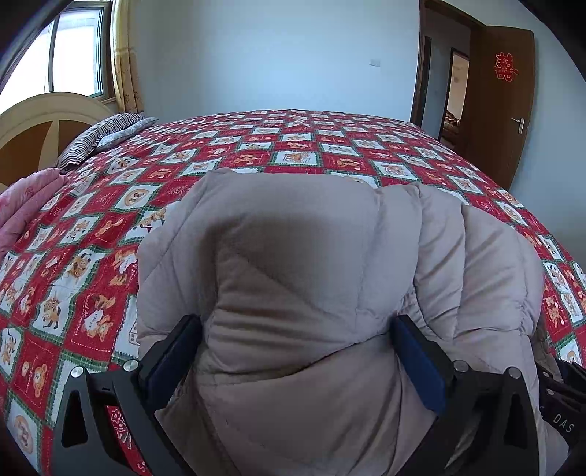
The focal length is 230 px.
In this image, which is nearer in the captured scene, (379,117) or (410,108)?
(379,117)

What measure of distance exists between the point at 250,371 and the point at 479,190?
555 mm

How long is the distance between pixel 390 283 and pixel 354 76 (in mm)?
2147

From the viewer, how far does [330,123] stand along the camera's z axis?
747 mm

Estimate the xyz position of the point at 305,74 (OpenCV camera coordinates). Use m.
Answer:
(0.087, -1.529, 1.499)

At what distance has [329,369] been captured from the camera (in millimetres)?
85

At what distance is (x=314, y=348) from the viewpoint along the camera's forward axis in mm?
89

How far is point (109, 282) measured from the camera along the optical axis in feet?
0.620

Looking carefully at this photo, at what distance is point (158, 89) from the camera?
1414 millimetres

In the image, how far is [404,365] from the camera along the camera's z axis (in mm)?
79

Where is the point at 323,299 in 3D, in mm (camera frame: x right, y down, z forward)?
(12, 20, 93)

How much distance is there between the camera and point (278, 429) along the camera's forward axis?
0.231ft

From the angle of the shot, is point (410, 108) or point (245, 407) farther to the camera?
point (410, 108)

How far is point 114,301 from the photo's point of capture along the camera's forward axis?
17.2cm

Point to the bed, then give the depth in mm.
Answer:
(293, 146), 463 mm

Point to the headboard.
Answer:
(40, 117)

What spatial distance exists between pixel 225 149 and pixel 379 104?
74.15 inches

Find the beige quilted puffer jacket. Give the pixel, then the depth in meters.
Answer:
(329,256), 0.095 meters

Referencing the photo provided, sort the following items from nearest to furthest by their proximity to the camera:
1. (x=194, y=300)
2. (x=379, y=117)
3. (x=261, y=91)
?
(x=194, y=300), (x=379, y=117), (x=261, y=91)

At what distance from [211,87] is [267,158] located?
1842mm
